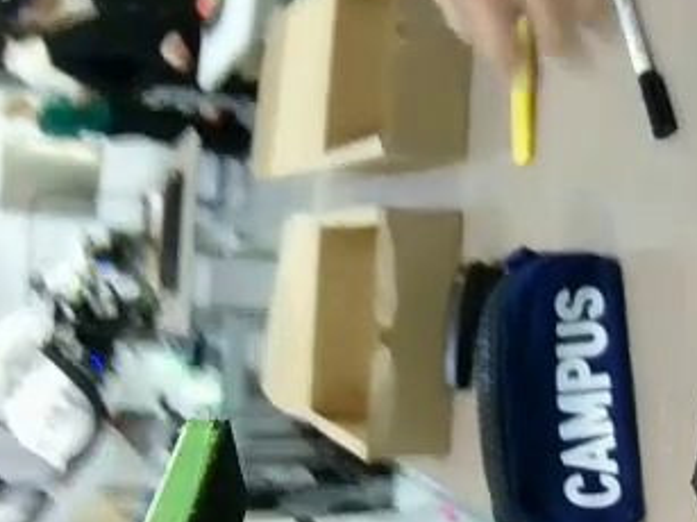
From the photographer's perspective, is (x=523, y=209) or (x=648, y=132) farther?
(x=523, y=209)

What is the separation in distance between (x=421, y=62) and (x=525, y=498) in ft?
1.41

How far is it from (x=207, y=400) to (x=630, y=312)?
2.12 m

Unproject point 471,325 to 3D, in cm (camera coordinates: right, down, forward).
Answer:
(10.1, 5.4, 68.3)

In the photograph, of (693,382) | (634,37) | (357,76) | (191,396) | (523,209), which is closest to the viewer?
(693,382)

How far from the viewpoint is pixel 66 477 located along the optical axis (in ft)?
3.63

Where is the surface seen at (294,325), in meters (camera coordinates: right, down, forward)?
(-0.066, 0.078, 0.992)

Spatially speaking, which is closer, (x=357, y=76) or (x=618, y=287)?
(x=618, y=287)

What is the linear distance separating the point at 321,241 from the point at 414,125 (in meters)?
0.21

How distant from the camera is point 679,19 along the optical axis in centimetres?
50.2

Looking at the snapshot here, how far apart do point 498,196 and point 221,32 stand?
5.103ft

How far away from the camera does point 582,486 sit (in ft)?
1.71

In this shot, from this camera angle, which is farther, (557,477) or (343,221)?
(343,221)

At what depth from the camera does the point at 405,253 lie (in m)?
0.76

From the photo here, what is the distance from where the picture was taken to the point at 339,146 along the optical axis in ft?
3.07

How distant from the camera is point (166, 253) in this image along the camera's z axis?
2.51 m

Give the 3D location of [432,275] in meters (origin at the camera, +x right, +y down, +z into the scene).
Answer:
(0.078, 0.014, 0.770)

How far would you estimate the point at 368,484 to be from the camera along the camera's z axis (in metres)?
2.63

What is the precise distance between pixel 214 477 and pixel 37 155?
5808 millimetres

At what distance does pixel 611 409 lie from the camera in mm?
531

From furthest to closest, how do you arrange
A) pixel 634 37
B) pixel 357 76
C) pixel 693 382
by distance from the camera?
1. pixel 357 76
2. pixel 634 37
3. pixel 693 382

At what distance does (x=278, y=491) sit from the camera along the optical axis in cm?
255.5

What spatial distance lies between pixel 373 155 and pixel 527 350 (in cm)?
29.3
